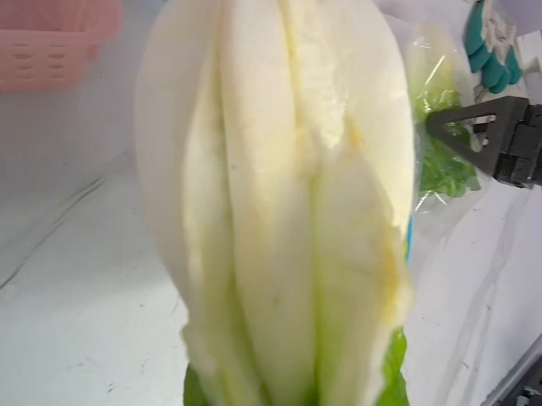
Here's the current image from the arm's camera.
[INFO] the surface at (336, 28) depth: 75mm.
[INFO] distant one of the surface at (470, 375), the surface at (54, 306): The surface at (470, 375).
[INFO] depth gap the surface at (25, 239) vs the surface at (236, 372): 155mm.
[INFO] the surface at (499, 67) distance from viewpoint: 492mm.
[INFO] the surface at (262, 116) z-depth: 66mm.
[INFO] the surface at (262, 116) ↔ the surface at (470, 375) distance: 467mm.
